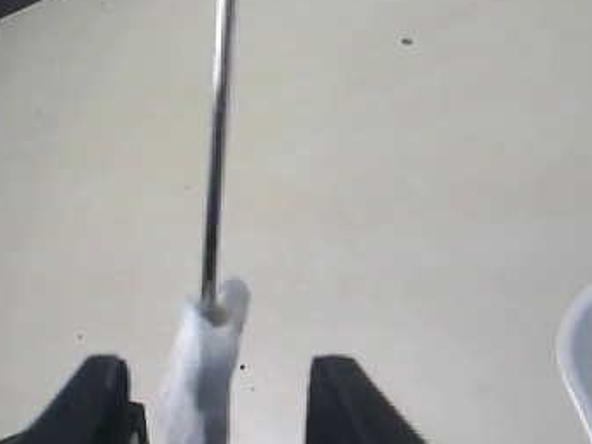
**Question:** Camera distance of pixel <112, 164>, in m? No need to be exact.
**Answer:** Roughly 0.68 metres

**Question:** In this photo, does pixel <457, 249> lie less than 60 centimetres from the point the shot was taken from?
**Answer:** Yes

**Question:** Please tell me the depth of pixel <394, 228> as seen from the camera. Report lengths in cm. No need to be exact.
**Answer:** Roughly 45 centimetres

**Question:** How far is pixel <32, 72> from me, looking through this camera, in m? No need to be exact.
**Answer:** Roughly 0.89 metres

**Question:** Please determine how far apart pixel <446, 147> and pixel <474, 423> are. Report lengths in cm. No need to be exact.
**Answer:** Roughly 15 centimetres

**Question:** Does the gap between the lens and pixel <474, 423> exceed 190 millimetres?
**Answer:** Yes

